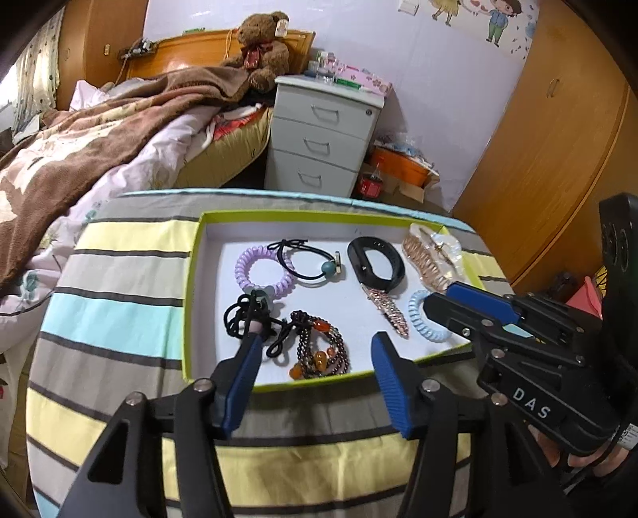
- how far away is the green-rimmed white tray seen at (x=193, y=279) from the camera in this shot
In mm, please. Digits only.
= 167
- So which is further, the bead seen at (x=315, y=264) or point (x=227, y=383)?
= bead seen at (x=315, y=264)
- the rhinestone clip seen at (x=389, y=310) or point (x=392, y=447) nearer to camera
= point (x=392, y=447)
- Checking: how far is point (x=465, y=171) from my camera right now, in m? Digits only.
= 1.136
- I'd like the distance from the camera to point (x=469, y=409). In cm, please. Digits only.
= 6.3
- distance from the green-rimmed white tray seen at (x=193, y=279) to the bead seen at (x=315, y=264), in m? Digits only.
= 0.111
